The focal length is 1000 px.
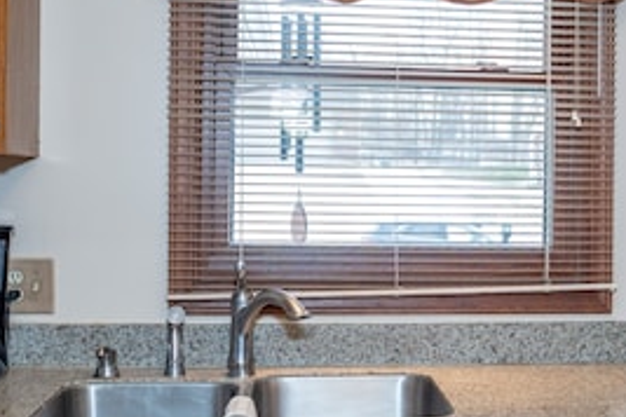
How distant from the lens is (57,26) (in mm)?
2198

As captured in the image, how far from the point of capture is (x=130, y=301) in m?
2.20

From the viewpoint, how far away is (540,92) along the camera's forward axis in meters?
2.20

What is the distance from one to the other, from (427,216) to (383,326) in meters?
0.26

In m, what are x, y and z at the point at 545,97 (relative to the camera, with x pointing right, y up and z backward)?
(0.52, 0.25, -2.20)

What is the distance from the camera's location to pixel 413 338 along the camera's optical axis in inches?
84.8

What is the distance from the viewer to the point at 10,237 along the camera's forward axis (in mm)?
2190

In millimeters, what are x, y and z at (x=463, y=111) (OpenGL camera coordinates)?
(333, 216, -2197)

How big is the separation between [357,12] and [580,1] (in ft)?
1.63

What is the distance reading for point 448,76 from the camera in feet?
7.19

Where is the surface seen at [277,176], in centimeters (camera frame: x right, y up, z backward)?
(-7, 7, -220)

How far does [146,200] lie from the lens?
2200 millimetres

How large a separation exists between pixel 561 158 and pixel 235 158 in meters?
0.72

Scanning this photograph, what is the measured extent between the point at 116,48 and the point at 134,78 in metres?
0.07

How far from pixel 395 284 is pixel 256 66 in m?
0.56

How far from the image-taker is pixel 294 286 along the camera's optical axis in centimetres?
220

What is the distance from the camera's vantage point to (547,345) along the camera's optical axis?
7.07 ft

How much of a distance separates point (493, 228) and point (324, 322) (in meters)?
0.43
